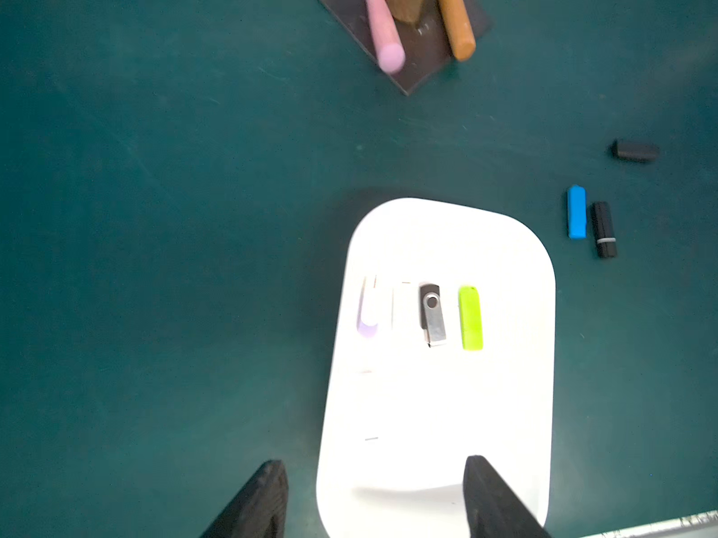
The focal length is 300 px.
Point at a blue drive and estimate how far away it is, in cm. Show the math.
Location: (575, 193)
Opposite edges: (577, 185), (577, 238)
Span in pixels = 238 - 185 = 53 px
Actual span ≈ 5.3 cm
Depth = focal length × actual span / span in pixels = 300 × 5.3 / 53 = 30.0 cm
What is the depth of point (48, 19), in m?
0.284
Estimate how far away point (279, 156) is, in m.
0.289
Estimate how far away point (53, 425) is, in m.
0.241
